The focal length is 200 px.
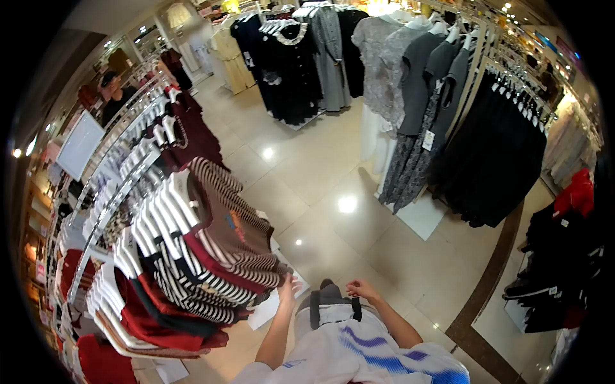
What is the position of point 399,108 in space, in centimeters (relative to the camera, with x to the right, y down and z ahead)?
(42.7, -42.5, 82.2)

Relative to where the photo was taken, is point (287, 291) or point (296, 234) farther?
point (296, 234)

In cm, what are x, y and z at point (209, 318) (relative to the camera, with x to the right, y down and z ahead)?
(-28.1, 33.9, 41.2)

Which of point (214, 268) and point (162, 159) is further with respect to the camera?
point (162, 159)

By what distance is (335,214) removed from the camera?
1.673 meters

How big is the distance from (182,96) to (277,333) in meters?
1.343

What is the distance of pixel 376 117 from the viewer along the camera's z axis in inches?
49.03

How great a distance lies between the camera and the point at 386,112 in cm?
107.0

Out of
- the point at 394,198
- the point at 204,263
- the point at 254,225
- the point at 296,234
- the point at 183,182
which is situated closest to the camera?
the point at 204,263

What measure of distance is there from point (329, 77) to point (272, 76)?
24.18 inches

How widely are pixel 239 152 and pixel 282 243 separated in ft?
4.453

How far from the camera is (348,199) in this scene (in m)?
1.751

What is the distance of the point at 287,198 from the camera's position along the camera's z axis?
187.0 cm

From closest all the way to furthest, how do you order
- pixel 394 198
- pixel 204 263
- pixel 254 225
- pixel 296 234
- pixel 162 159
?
pixel 204 263
pixel 162 159
pixel 254 225
pixel 394 198
pixel 296 234

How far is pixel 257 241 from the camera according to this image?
76.4 cm

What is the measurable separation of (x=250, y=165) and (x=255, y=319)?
5.420 feet

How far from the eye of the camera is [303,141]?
7.212ft

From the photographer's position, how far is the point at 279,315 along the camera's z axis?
1.580ft

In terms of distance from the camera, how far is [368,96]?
112.2 cm

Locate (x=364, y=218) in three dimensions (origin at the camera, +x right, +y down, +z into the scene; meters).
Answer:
(0.431, 0.187, 1.571)

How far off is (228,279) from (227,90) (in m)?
3.729

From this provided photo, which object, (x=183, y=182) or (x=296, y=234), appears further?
(x=296, y=234)

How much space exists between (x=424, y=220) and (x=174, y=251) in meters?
1.717
